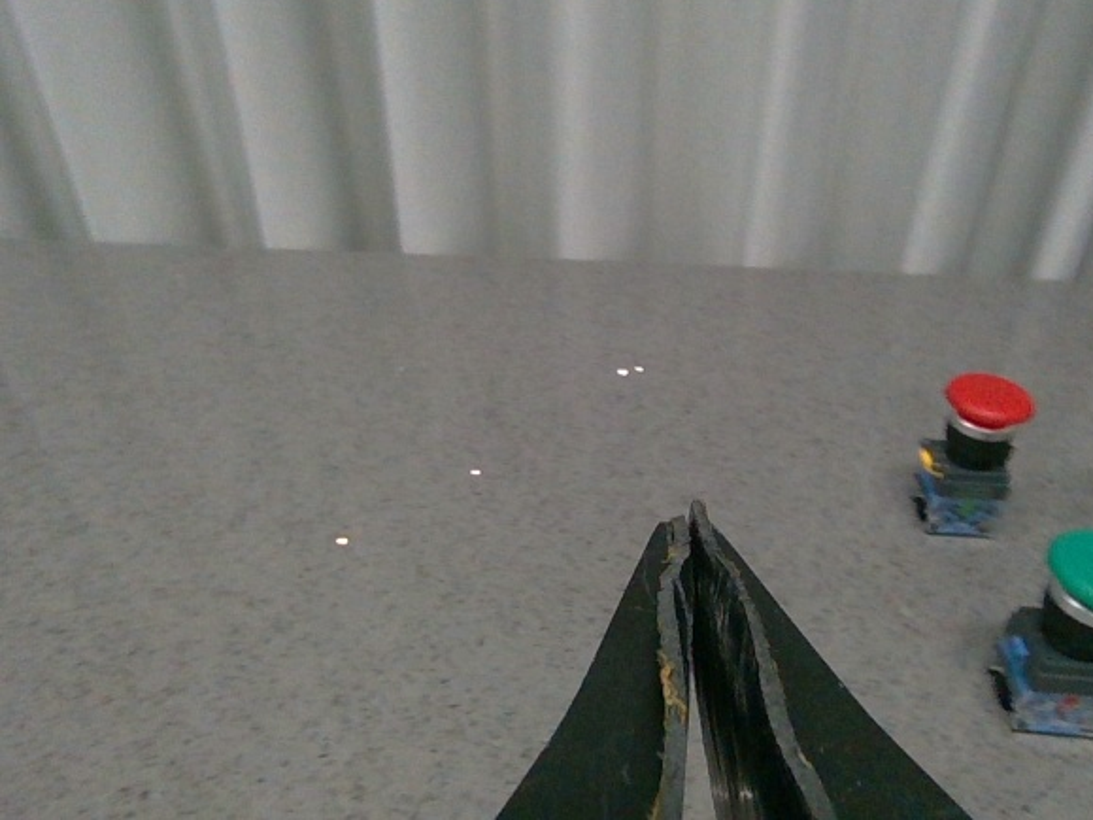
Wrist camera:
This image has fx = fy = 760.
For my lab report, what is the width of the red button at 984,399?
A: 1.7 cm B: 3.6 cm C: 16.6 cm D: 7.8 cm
B
